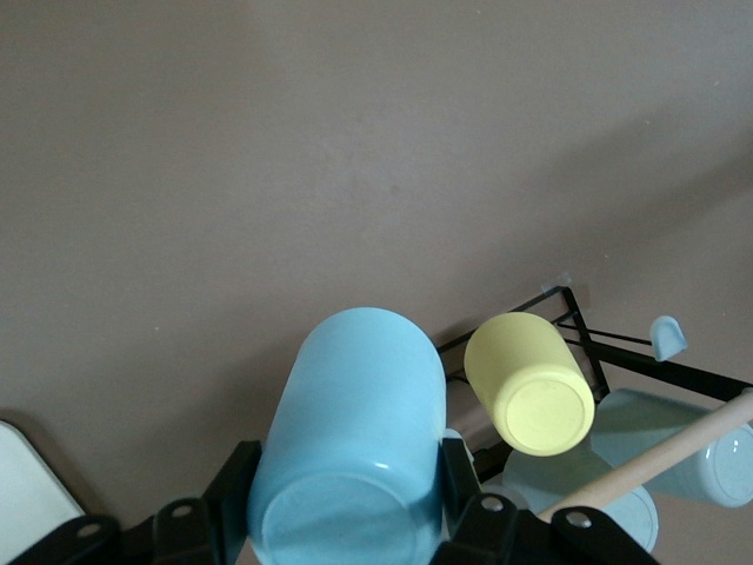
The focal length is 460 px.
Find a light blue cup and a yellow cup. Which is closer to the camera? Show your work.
Light blue cup: at (346, 485), depth ~ 12.1 cm
Yellow cup: at (526, 379), depth ~ 25.9 cm
Depths: 12.1 < 25.9
Closer to the camera: light blue cup
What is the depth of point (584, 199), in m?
0.437
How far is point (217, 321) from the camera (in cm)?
37.4
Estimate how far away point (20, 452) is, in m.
0.345
